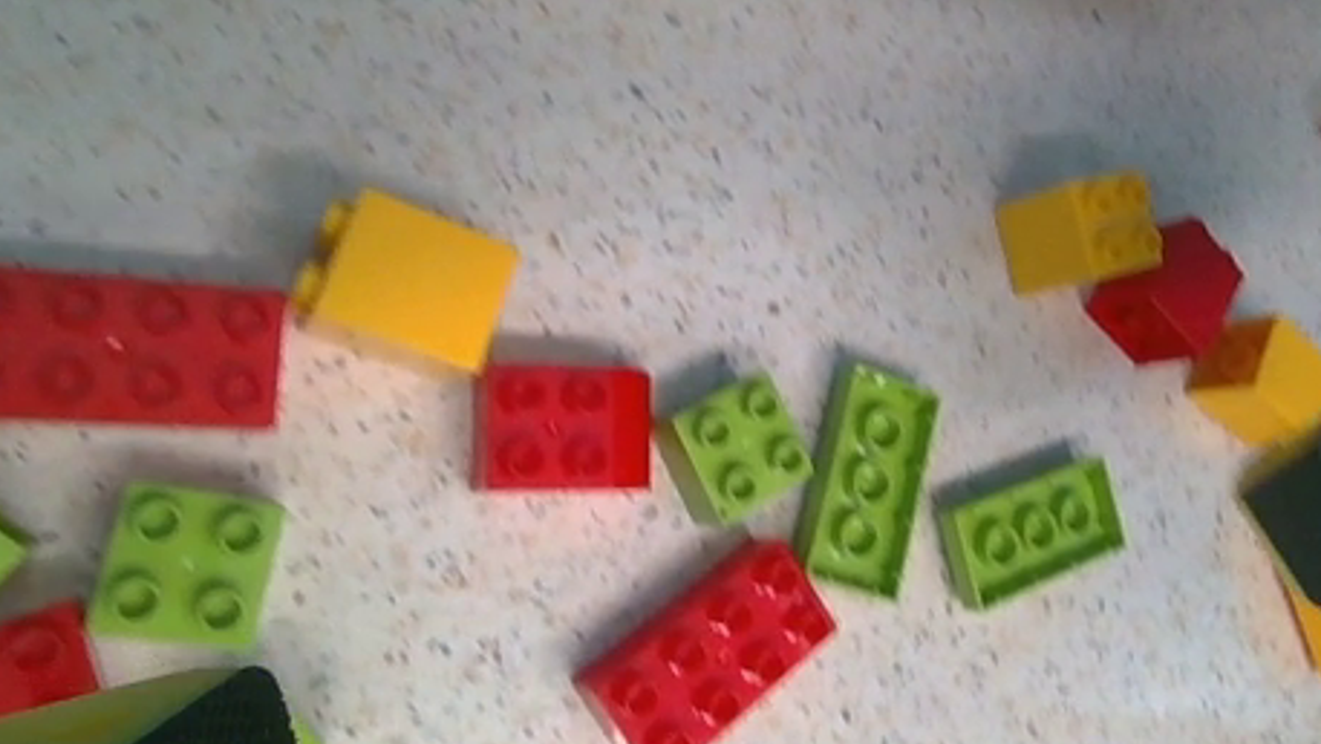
Q1. Teleop here, how wide is the square yellow lego at x=402, y=278 so I can set the jaws (millimetres)?
A1. 42 millimeters

Q2. Give me the range from the camera to the green square brick at x=186, y=572. (in millimetres)
A2. 234 millimeters

Q3. Tell me how far into the scene the square yellow lego at x=402, y=278 sits, measured from the camera. (in millimetres)
A3. 253 millimeters

